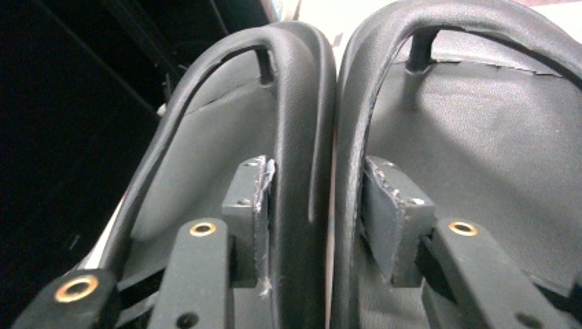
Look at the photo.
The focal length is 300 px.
Where along the depth axis is the surface at (14, 135), counting from the camera? (in centimeters) Tell me briefly. Looks like 89.2 cm.
between the surface at (133, 89) and the surface at (61, 181) which is further from camera
Tell me briefly. The surface at (133, 89) is deeper.
From the camera's point of view, is the surface at (124, 51) more than 90 cm away? (yes/no) yes
What's the spatial distance between the surface at (35, 284) and the surface at (14, 135)? (in centimeters) Tell me briefly. I'd say 50.4 cm.
